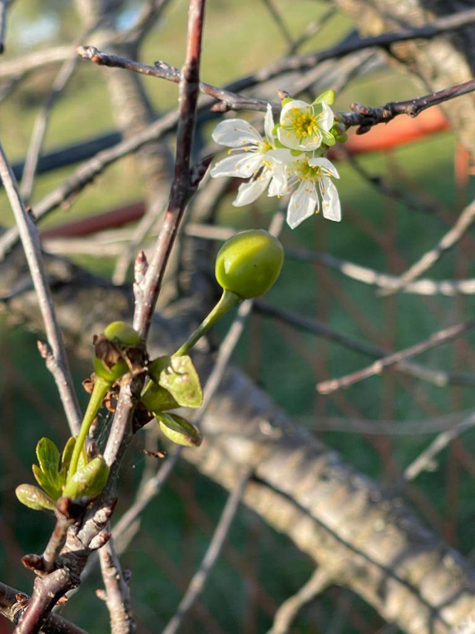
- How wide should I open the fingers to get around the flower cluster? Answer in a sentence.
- I'd estimate 29 millimeters.
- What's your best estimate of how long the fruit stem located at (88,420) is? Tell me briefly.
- Approximately 19 millimeters.
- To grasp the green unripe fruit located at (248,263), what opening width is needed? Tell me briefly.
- roughly 12 millimeters
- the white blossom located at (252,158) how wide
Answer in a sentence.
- I'd estimate 20 millimeters.
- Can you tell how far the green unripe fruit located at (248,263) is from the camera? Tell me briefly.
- Looks like 231 millimeters.
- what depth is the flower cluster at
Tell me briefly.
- Estimated at 255 millimeters.
